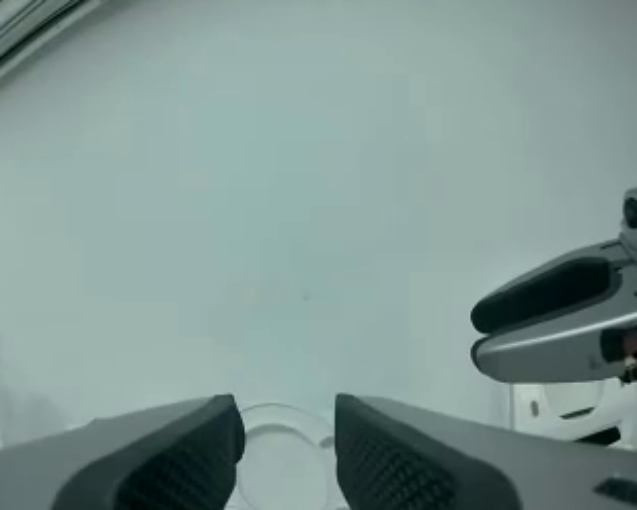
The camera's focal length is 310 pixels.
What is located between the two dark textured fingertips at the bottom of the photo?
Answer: A pale circular object is visible between the two dark textured fingertips.
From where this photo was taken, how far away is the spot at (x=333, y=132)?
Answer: From the lens, the spot at (x=333, y=132) is about 97 centimeters away.
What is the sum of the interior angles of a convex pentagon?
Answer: The interior angles of a convex pentagon sum to 540 degrees.
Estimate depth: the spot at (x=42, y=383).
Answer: Measured from the camera, the spot at (x=42, y=383) is 105 centimeters away.
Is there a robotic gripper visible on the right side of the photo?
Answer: Yes, there is.
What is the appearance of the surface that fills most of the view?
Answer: It is a plain, smooth surface of a pale grey-green colour.
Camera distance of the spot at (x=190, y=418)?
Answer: The range from the camera to the spot at (x=190, y=418) is 9 centimeters.
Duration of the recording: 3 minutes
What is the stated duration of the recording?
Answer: 3 minutes
